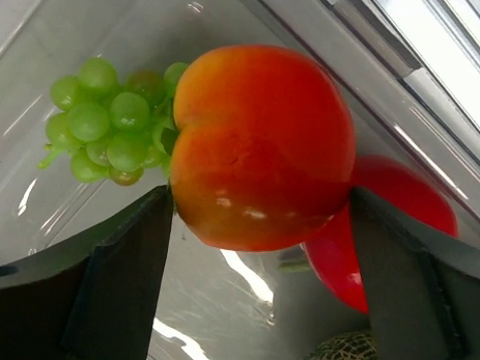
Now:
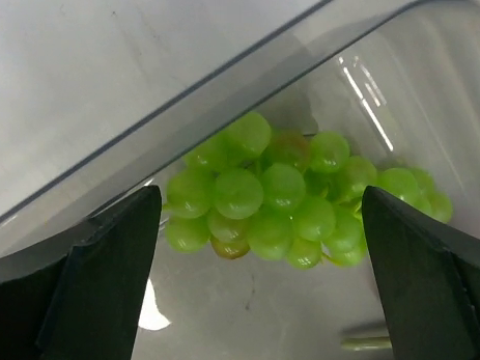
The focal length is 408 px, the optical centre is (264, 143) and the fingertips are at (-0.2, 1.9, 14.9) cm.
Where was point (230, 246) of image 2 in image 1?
[125, 172]
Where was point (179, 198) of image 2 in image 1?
[56, 133]
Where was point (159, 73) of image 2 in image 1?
[60, 51]
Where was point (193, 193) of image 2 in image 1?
[62, 127]
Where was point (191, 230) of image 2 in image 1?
[82, 161]
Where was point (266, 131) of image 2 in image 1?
[105, 69]
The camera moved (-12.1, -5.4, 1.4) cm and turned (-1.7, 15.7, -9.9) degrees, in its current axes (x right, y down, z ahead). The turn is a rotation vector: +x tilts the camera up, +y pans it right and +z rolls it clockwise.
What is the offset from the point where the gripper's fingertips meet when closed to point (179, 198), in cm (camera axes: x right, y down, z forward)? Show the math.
Same point in image 1: (56, 133)
Lens distortion: small
Without the rotation = (56, 133) rotated by (1.7, -15.7, 9.9) degrees = (-105, 63)
Disparity in x = -105 − 179 = -284 px
Pixels from centre = -105 − 264 = -369 px
Depth = (focal length × move right − pixels from centre × move ahead) ÷ disparity = (408 × (-12.1) − (-369) × 1.4) ÷ (-284) = (-4936.8 − (-516.6)) ÷ (-284) = -4420.2 ÷ (-284) = 15.6 cm
Right of the camera = (x − centre x) × depth ÷ focal length = (179 − 264) × 15.6 ÷ 408 = -3.2 cm
Down from the camera = (y − centre y) × depth ÷ focal length = (198 − 143) × 15.6 ÷ 408 = 2.1 cm
Offset = (right, down, depth) − fingertips = (-3.2, 2.1, 15.6) − (-0.2, 1.9, 14.9) = (-3.0, 0.2, 0.7) cm
If I closed now, would that point be between the fingertips? maybe
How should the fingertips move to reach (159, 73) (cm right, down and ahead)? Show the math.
Same point in image 1: (60, 51)
Lens distortion: small
Without the rotation = (60, 51) rotated by (1.7, -15.7, 9.9) degrees = (-83, -34)
Disparity in x = -83 − 159 = -242 px
Pixels from centre = -83 − 264 = -347 px
Depth = (focal length × move right − pixels from centre × move ahead) ÷ disparity = (408 × (-12.1) − (-347) × 1.4) ÷ (-242) = (-4936.8 − (-485.8)) ÷ (-242) = -4451 ÷ (-242) = 18.4 cm
Right of the camera = (x − centre x) × depth ÷ focal length = (159 − 264) × 18.4 ÷ 408 = -4.7 cm
Down from the camera = (y − centre y) × depth ÷ focal length = (73 − 143) × 18.4 ÷ 408 = -3.2 cm
Offset = (right, down, depth) − fingertips = (-4.7, -3.2, 18.4) − (-0.2, 1.9, 14.9) = (-4.5, -5.1, 3.5) cm
If I closed now, would that point be between the fingertips? no
